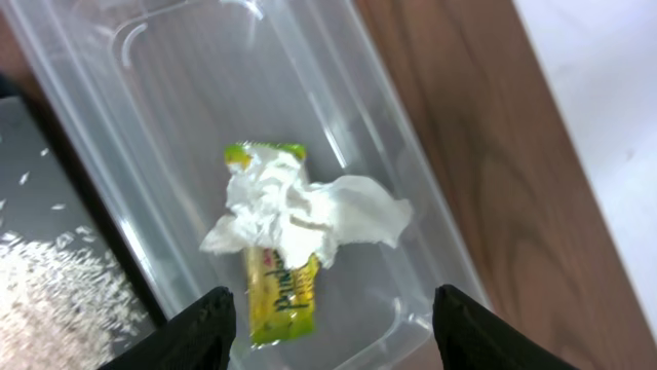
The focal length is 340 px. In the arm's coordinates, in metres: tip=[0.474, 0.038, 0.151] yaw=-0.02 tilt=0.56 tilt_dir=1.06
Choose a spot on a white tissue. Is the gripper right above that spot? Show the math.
White tissue: pixel (298, 217)
Where the gripper would land: (275, 245)
Offset right in the image: about 0.014 m
Offset up in the image: about 0.018 m
Image right, in the arm's axes = (cos(yaw), sin(yaw)) = (cos(-0.02), sin(-0.02)) = (1.000, -0.020)
Image up, in the arm's axes = (-sin(yaw), cos(yaw)) = (0.020, 1.000)
Move = offset right * image right + offset up * image up = 0.014 * (1.000, -0.020) + 0.018 * (0.020, 1.000) = (0.014, 0.018) m
Target = tip + move = (0.474, 0.038) + (0.014, 0.018) = (0.488, 0.056) m
Length of the move = sqrt(0.014^2 + 0.018^2) = 0.023 m
Lined up (within 0.02 m)? 0.023 >= 0.02, so no
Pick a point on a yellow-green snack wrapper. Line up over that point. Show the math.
Yellow-green snack wrapper: pixel (281, 288)
Where the gripper would land: (275, 245)
Offset right in the image: about 0.006 m
Offset up in the image: about -0.031 m
Image right, in the arm's axes = (cos(yaw), sin(yaw)) = (cos(-0.02), sin(-0.02)) = (1.000, -0.020)
Image up, in the arm's axes = (-sin(yaw), cos(yaw)) = (0.020, 1.000)
Move = offset right * image right + offset up * image up = 0.006 * (1.000, -0.020) + (-0.031) * (0.020, 1.000) = (0.005, -0.031) m
Target = tip + move = (0.474, 0.038) + (0.005, -0.031) = (0.479, 0.007) m
Length of the move = sqrt(0.005^2 + (-0.031)^2) = 0.031 m
Lined up to begin with (within 0.02 m)? 0.031 >= 0.02, so no
